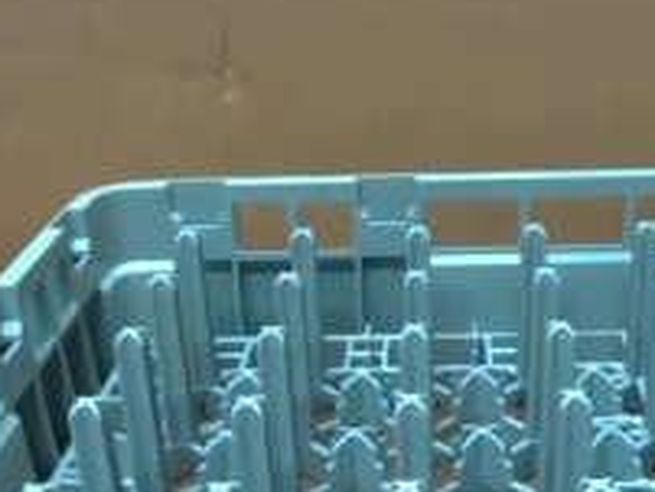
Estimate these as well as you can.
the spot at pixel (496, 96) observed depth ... 0.59 m.
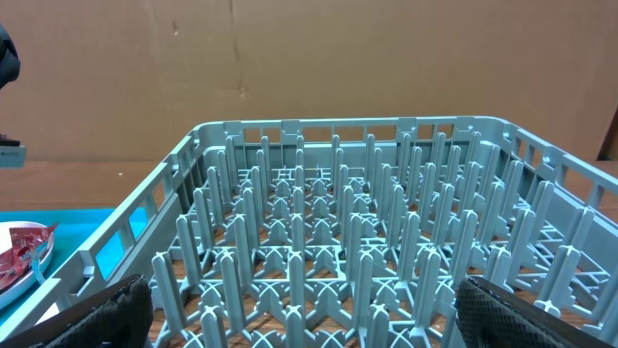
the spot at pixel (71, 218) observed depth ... 0.45 m.
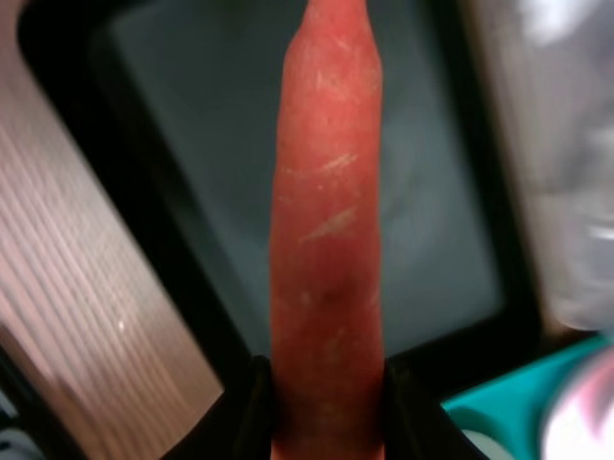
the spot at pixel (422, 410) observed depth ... 0.07 m.
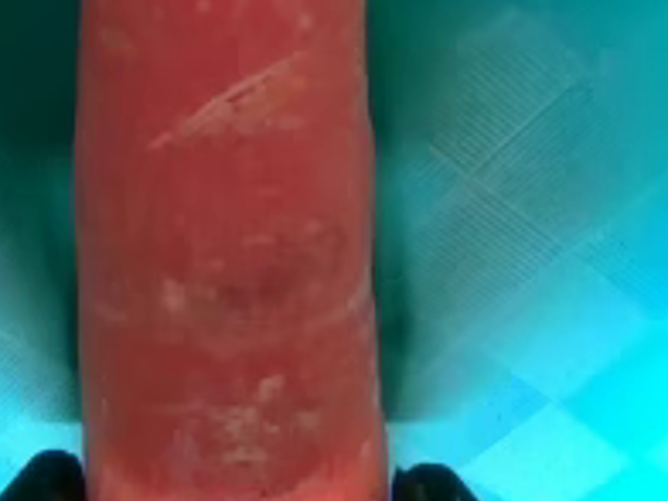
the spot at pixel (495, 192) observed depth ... 0.09 m.
